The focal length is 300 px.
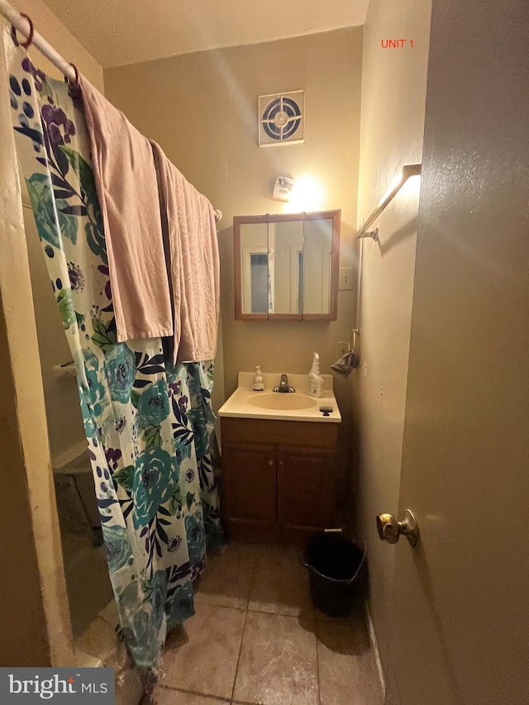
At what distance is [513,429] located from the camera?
0.32m

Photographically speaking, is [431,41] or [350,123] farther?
[350,123]

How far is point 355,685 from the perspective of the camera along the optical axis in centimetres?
108

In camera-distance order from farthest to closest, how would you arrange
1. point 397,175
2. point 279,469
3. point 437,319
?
point 279,469 > point 397,175 > point 437,319

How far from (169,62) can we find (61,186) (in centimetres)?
157

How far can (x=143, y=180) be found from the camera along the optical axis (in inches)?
40.5

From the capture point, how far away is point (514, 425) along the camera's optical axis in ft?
1.05

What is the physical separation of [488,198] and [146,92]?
7.25 feet

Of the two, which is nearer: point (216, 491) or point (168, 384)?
point (168, 384)

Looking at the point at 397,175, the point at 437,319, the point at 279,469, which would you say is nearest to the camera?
the point at 437,319

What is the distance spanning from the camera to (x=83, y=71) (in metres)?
1.64

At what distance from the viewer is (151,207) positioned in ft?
3.51

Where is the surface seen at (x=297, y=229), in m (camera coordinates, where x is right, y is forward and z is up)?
(0.20, 1.76, 0.73)

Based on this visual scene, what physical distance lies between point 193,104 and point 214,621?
270 centimetres

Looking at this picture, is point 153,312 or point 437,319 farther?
point 153,312

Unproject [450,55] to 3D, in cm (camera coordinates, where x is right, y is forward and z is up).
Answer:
(28, 45, 45)

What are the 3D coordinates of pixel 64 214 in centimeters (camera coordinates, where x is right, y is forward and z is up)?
(-54, 80, 37)

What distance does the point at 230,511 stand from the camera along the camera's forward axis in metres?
1.68

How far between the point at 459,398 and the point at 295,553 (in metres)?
1.63

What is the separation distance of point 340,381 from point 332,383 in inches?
2.0

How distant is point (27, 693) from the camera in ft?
2.25

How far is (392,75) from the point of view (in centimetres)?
105

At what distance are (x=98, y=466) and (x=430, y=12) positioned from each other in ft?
4.76
